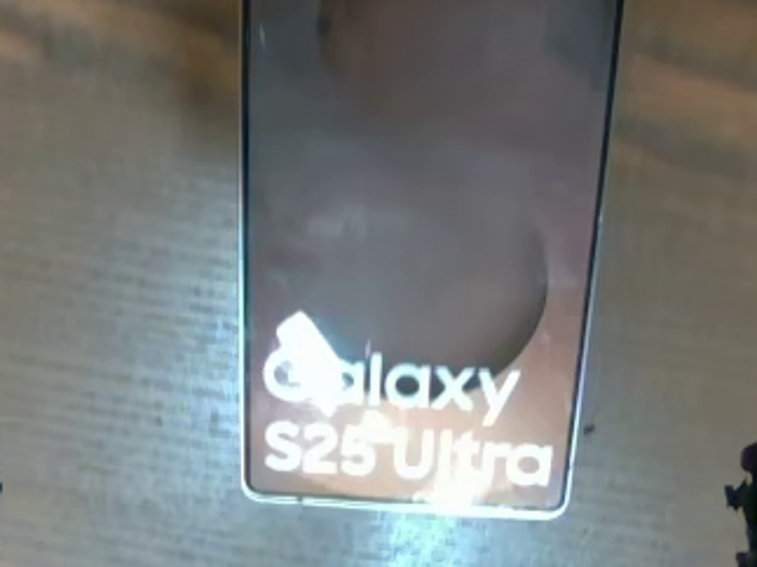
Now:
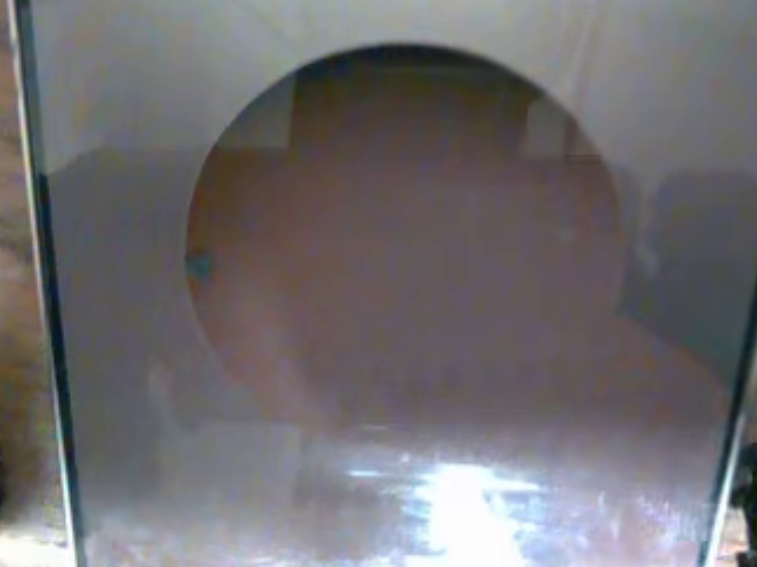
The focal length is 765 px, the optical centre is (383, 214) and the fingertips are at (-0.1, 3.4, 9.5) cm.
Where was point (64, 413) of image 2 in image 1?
[244, 132]
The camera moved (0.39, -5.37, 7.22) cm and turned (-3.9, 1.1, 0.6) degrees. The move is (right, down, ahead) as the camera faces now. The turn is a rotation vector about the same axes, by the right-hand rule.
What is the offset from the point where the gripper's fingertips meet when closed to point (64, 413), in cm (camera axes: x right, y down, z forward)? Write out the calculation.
Same point in image 1: (244, 132)
Lens distortion: small
Without the rotation = (244, 132) rotated by (3.9, -1.1, -0.6) degrees = (226, 80)
Disparity in y = 80 − 413 = -333 px
Pixels from centre = 80 − 214 = -134 px
Depth = (focal length × move down − pixels from centre × move ahead) / disparity = (765 × (-5.37) − (-134) × 7.22) / (-333) = (-4108.05 − (-967.48)) / (-333) = -3140.57 / (-333) = 9.4 cm
Right of the camera = (x − centre x) × depth / focal length = (64 − 383) × 9.4 / 765 = -3.9 cm
Down from the camera = (y − centre y) × depth / focal length = (413 − 214) × 9.4 / 765 = 2.4 cm
From the fingertips = (right, down, depth) − fingertips = (-3.9, 2.4, 9.4) − (-0.1, 3.4, 9.5) = (-3.8, -1.0, -0.1) cm
If I closed now, would that point be between the fingertips? maybe
